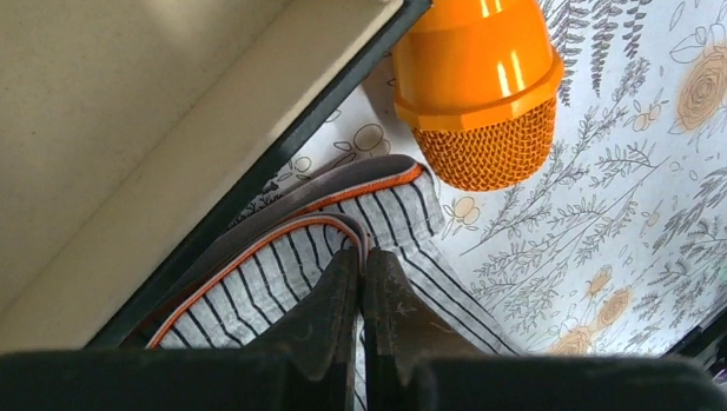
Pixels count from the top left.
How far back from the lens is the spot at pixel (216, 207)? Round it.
That's 11 centimeters.
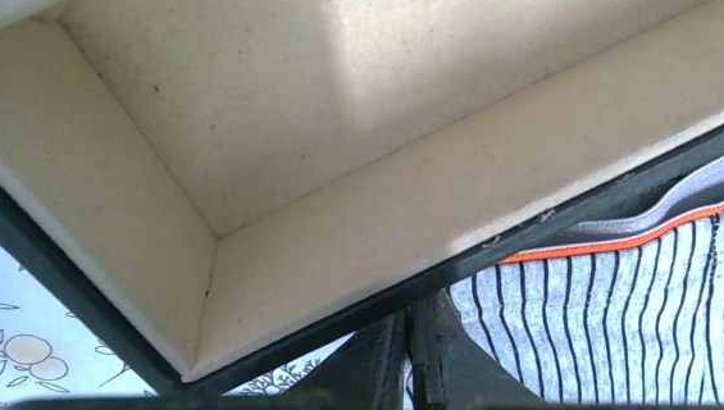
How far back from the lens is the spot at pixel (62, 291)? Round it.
That's 9 centimeters.
